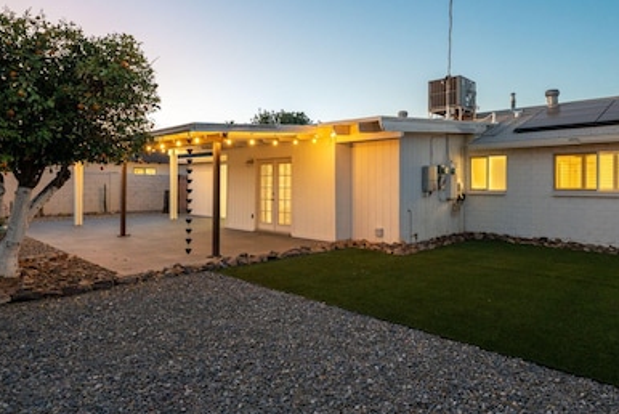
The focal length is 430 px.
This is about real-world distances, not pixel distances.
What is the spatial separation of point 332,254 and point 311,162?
2471mm

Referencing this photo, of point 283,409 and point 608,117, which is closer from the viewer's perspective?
point 283,409

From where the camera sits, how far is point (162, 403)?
9.63ft

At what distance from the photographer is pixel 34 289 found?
5.73 metres

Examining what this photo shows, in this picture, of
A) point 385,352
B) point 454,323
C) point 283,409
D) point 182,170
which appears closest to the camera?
point 283,409

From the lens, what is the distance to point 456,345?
13.0 feet

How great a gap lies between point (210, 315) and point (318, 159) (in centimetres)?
567

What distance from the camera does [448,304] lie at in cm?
525

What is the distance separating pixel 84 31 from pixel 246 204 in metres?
6.77

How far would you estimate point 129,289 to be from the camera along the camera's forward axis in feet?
19.8

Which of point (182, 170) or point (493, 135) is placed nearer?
point (493, 135)

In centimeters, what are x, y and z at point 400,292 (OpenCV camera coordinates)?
(121, 113, 580)

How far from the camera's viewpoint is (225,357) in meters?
3.73

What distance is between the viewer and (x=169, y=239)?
400 inches

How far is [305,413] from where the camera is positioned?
278 cm

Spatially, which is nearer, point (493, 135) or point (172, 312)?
point (172, 312)

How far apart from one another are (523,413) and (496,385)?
381 millimetres

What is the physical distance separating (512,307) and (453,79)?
8.32m

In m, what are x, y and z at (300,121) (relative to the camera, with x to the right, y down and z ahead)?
(-0.80, -7.81, 38.23)

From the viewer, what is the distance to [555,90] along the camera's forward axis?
10.9 meters

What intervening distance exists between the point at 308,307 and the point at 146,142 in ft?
12.5

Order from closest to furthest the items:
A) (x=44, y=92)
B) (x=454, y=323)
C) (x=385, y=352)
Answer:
(x=385, y=352) < (x=454, y=323) < (x=44, y=92)

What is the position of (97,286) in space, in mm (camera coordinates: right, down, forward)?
(-2937, 1080, 6031)
